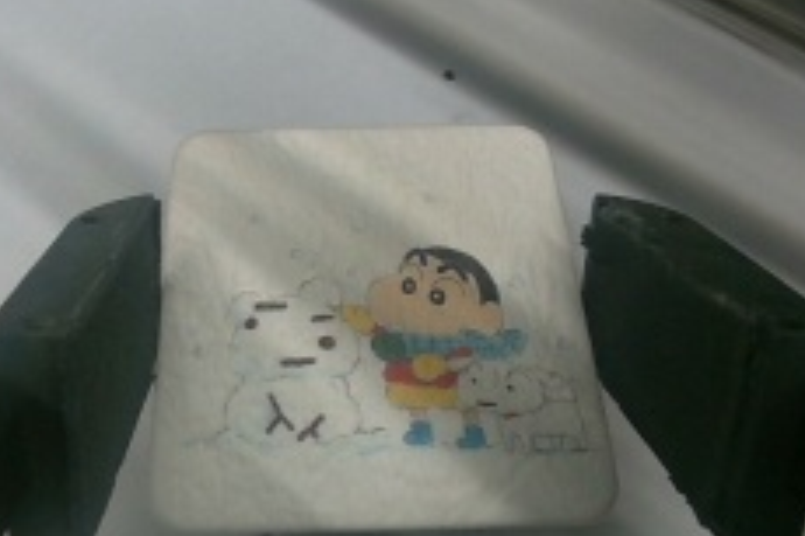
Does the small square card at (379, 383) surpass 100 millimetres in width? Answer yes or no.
no
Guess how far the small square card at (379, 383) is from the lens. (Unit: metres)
0.083
